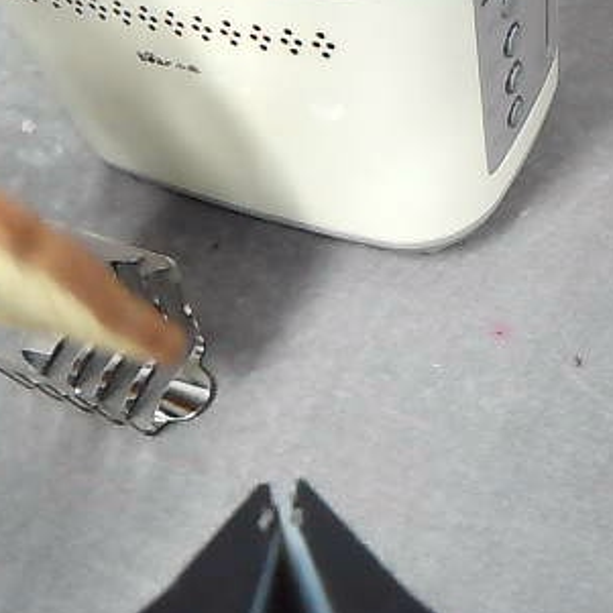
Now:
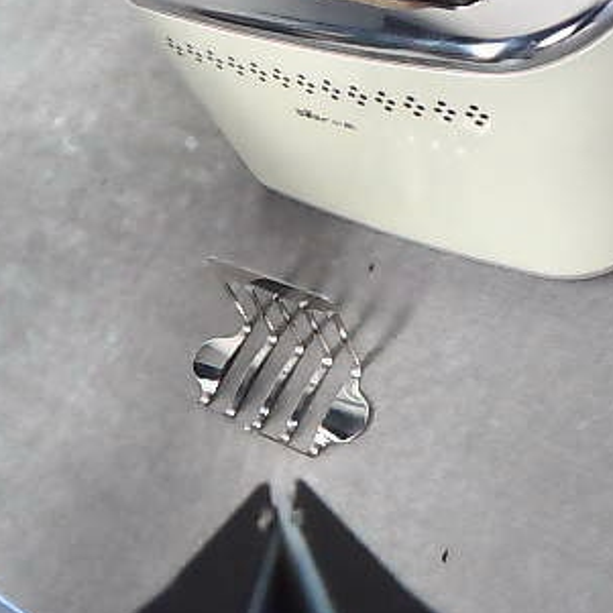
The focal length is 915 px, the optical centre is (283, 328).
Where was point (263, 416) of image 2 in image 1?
[97, 397]
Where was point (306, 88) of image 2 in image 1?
[148, 23]
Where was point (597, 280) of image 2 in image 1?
[439, 253]
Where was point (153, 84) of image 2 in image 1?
out of view
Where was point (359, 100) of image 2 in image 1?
[203, 34]
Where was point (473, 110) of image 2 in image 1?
[320, 39]
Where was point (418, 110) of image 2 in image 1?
[264, 43]
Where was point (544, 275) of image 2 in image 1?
[389, 245]
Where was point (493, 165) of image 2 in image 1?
[340, 109]
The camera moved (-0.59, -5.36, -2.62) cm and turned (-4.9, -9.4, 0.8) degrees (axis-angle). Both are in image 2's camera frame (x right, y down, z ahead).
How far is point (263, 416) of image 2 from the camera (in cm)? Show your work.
In image 1: (97, 397)
Lens distortion: small
Without the rotation = (97, 397) rotated by (4.9, 9.4, -0.8) degrees = (250, 319)
Shift in y = 319 − 416 = -97 px
Pixels from centre = 319 − 328 = -9 px
Depth = (focal length × move down − pixels from centre × move ahead) / shift = (915 × (-5.36) − (-9) × (-2.62)) / (-97) = (-4904.4 − 23.58) / (-97) = -4927.98 / (-97) = 50.8 cm
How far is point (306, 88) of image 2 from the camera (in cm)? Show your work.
In image 1: (148, 23)
Lens distortion: small
Without the rotation = (148, 23) rotated by (4.9, 9.4, -0.8) degrees = (292, -62)
Shift in y = -62 − 88 = -150 px
Pixels from centre = -62 − 328 = -390 px
Depth = (focal length × move down − pixels from centre × move ahead) / shift = (915 × (-5.36) − (-390) × (-2.62)) / (-150) = (-4904.4 − 1021.8) / (-150) = -5926.2 / (-150) = 39.5 cm
